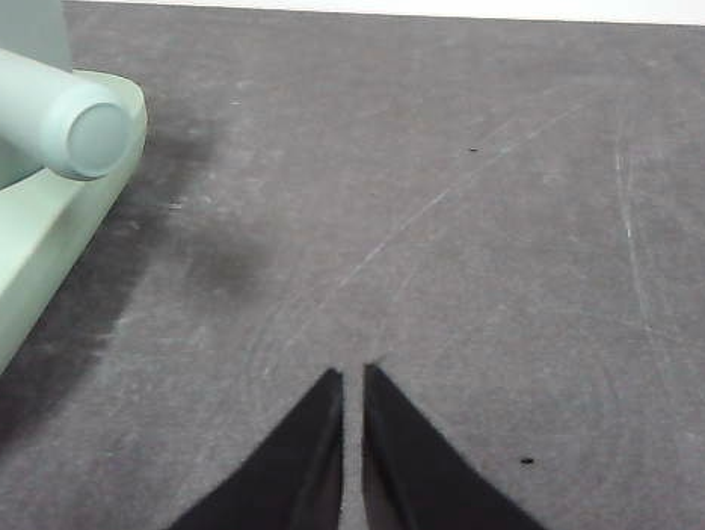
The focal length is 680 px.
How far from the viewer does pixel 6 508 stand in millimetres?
233

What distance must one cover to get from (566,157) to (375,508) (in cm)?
38.1

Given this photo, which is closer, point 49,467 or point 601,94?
point 49,467

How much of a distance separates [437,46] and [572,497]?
1.519 ft

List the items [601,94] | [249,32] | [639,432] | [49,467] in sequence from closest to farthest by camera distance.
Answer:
[49,467] < [639,432] < [601,94] < [249,32]

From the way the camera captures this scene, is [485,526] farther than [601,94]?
No

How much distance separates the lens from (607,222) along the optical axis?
1.267 feet

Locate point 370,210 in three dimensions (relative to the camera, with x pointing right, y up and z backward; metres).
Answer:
(0.010, 0.031, -0.388)

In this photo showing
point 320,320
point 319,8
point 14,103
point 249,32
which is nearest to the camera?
point 14,103

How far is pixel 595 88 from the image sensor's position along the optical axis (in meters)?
0.544

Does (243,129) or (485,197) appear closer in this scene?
(485,197)

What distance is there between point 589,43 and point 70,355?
21.54 inches

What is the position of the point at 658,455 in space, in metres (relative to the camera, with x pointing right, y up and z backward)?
(0.115, -0.071, -0.261)

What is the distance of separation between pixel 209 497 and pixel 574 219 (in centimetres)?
34.3

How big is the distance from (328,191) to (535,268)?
0.422ft

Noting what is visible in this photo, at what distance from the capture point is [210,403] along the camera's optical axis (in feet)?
0.890

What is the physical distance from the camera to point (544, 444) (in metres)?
0.262

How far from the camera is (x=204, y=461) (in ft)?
0.822

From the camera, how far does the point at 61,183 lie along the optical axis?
0.291 meters

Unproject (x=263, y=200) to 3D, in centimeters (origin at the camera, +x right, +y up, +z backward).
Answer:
(-5.2, 3.8, -39.2)

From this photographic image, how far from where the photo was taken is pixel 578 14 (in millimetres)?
674

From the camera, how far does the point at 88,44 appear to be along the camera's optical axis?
582mm

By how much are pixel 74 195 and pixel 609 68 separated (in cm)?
46.9
